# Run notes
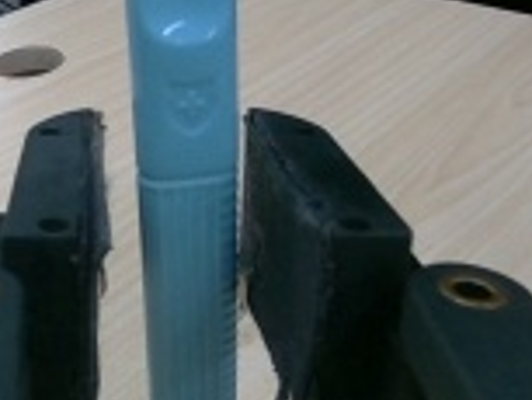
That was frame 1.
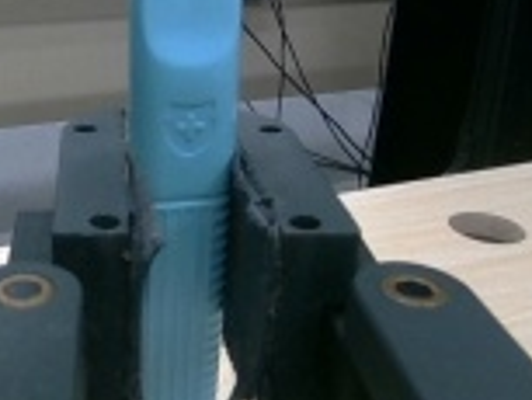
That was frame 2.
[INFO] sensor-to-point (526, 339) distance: 44.6 centimeters
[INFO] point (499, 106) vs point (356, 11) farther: point (356, 11)
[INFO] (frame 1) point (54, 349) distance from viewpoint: 7.8 centimeters
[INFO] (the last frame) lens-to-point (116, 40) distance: 160.9 centimeters
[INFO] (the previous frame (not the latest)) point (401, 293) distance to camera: 8.1 centimeters
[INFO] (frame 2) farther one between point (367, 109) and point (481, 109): point (367, 109)
